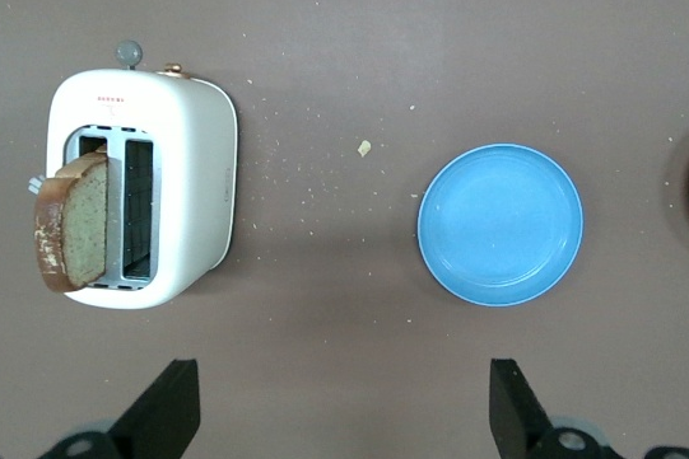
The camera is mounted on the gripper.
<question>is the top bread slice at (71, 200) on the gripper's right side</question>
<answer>No</answer>
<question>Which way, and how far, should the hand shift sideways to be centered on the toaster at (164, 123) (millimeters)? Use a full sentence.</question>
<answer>The lateral shift required before the jaws line up with the toaster at (164, 123) is 178 mm to the left.</answer>
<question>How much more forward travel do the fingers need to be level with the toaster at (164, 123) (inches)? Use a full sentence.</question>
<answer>To be level with the toaster at (164, 123), the gripper must still advance 11.0 in.</answer>
